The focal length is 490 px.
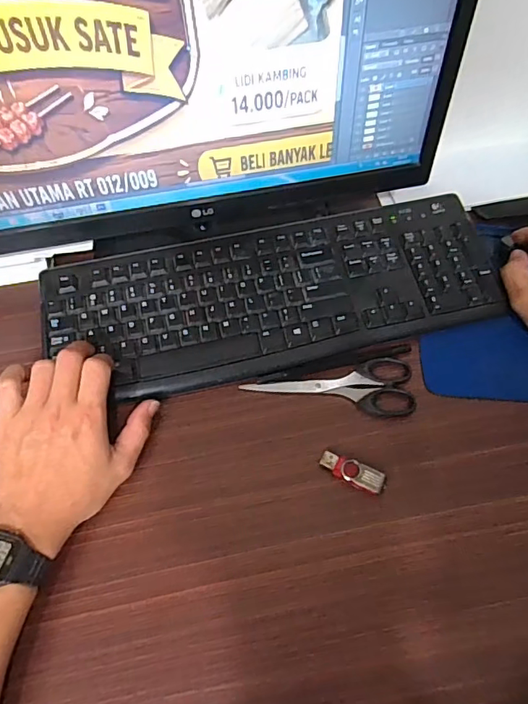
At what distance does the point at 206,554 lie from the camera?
380 mm

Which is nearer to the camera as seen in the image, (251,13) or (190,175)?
(251,13)

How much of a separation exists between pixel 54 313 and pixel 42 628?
10.31 inches

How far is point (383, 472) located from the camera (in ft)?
1.338

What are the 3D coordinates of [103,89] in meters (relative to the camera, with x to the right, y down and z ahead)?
(-0.114, -0.187, 0.351)

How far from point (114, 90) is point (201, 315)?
7.69 inches

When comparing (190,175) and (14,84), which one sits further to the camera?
(190,175)

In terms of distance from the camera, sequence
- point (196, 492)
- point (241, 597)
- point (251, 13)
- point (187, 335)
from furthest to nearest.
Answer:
point (187, 335) → point (196, 492) → point (241, 597) → point (251, 13)

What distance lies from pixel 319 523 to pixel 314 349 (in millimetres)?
152

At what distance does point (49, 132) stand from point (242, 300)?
208 mm

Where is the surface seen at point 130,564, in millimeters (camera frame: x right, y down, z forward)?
(-102, 162, 375)

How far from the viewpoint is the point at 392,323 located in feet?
1.517

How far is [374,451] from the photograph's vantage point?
1.375 ft

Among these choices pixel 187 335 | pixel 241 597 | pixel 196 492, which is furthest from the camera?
pixel 187 335

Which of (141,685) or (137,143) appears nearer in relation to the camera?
(141,685)

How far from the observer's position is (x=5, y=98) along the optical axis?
343mm

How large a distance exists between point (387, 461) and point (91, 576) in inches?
9.88

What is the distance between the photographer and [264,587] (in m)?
0.368

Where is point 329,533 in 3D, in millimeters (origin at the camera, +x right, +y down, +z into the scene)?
(51, 142, 385)

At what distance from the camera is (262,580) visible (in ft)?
1.215

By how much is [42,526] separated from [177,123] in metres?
0.316

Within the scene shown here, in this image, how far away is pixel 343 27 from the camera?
34.8cm

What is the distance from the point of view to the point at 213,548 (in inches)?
15.05
